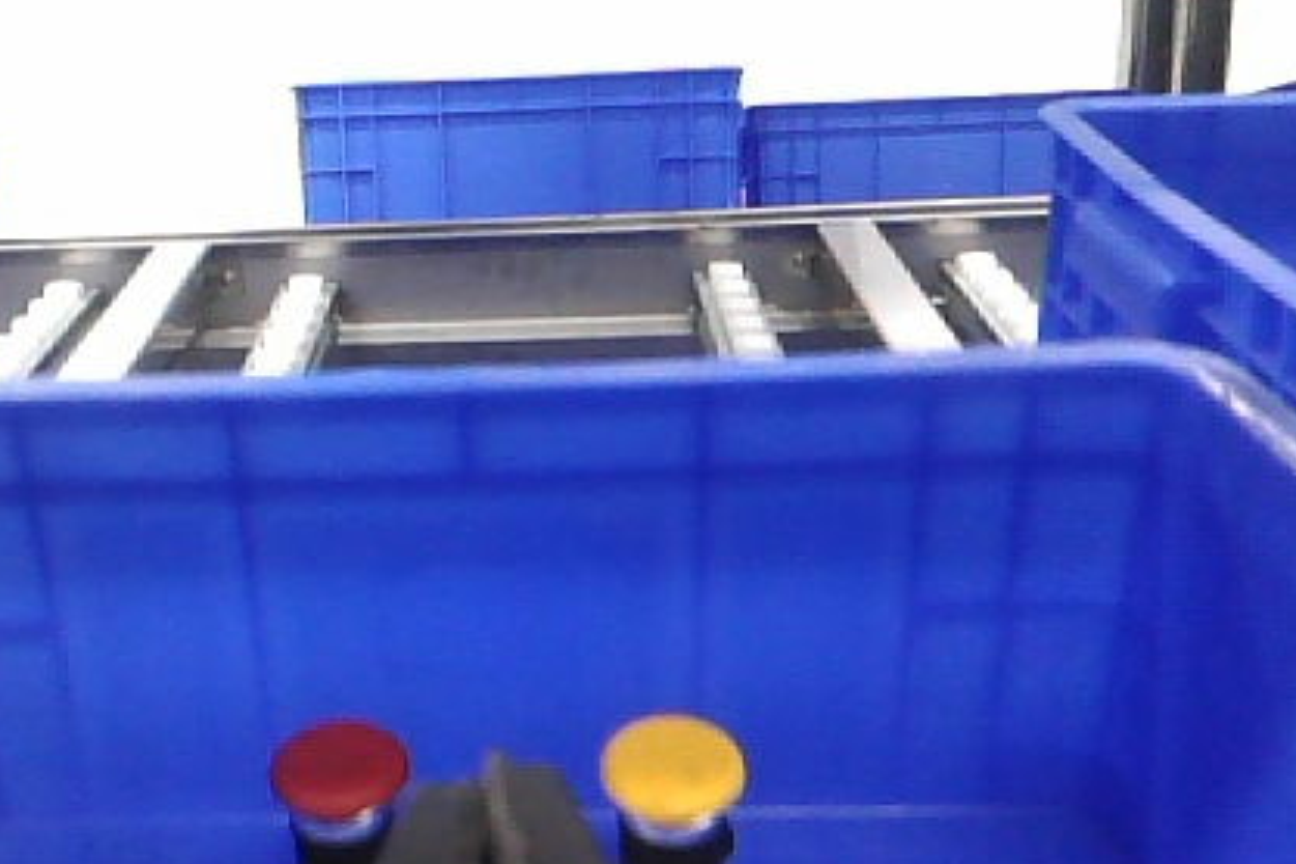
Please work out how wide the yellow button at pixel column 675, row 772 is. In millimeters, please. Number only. 36
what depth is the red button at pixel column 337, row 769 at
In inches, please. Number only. 16.1
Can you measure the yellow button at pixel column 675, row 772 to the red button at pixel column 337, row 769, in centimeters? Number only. 9.0
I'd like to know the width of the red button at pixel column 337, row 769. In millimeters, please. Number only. 37
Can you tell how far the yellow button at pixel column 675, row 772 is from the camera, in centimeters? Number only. 39.7
